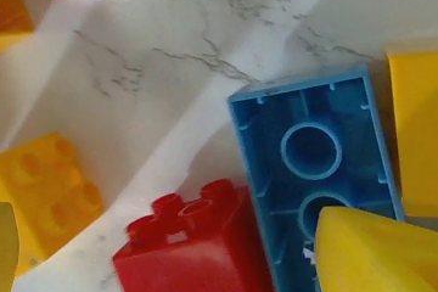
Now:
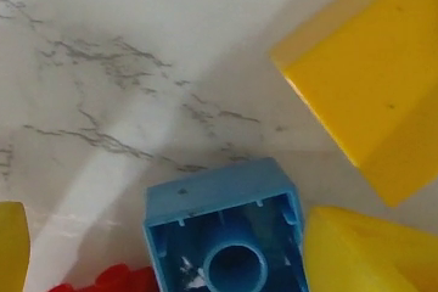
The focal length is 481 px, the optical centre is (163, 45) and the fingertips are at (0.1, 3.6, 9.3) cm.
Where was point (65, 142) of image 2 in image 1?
[187, 66]
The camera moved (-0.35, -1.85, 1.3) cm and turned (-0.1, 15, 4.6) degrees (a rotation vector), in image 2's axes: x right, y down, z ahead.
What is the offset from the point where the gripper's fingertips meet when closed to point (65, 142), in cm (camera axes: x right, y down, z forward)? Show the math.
In image 1: (187, 66)
Lens distortion: small
Without the rotation = (187, 66) rotated by (0.1, -15, -4.6) degrees = (61, 69)
Parallax in y = 69 - 142 = -73 px
Pixels from centre = 69 - 45 = 24 px
Depth = (focal length × move down - pixels from centre × move ahead) / parallax = (481 × (-1.85) - 24 × 1.3) / (-73) = (-889.85 - 31.2) / (-73) = -921.05 / (-73) = 12.6 cm
Right of the camera = (x - centre x) × depth / focal length = (65 - 163) × 12.6 / 481 = -2.6 cm
Down from the camera = (y - centre y) × depth / focal length = (142 - 45) × 12.6 / 481 = 2.5 cm
Offset = (right, down, depth) - fingertips = (-2.6, 2.5, 12.6) - (0.1, 3.6, 9.3) = (-2.7, -1.1, 3.3) cm
Would closing now pinch that exact spot? no
